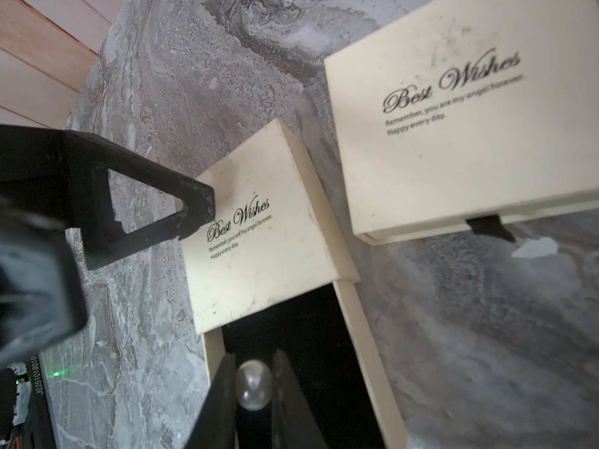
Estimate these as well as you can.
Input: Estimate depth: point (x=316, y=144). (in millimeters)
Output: 162 mm
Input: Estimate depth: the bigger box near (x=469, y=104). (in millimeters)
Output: 100 mm
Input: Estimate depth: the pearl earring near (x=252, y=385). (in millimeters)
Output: 79 mm
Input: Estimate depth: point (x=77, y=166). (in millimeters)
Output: 109 mm
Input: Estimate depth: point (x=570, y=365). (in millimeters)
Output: 108 mm
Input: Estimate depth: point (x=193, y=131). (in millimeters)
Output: 212 mm
